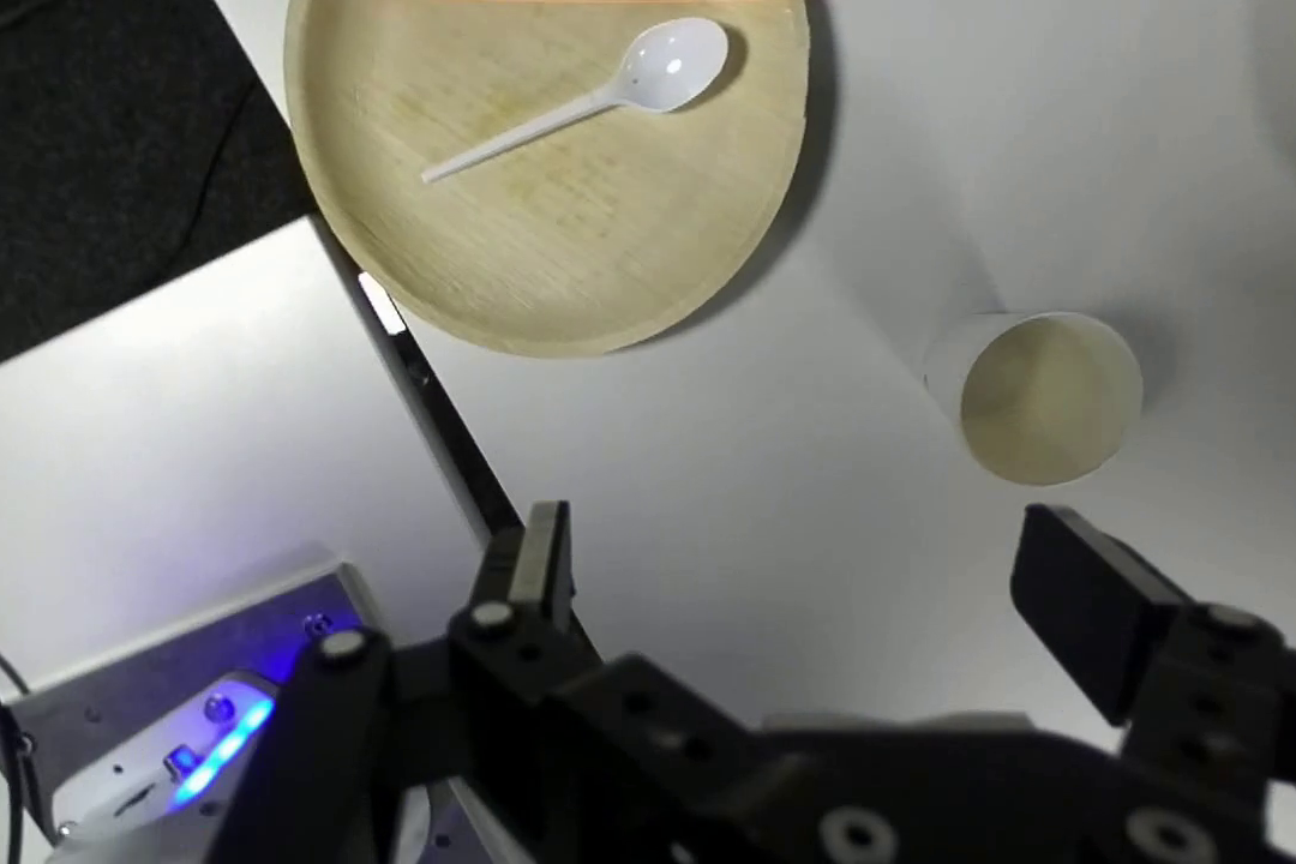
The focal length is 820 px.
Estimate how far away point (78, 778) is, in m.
0.483
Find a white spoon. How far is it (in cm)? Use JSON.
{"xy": [675, 58], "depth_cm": 39.5}
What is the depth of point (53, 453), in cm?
46.8
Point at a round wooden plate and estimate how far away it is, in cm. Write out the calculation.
Location: (563, 247)
Edge pixels: (307, 178), (790, 178)
Span in the image = 790 - 307 = 483 px
True span ≈ 24.1 cm
Depth = focal length * true span / span in the image = 820 * 24.1 / 483 = 40.9 cm
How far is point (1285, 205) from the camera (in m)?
0.413
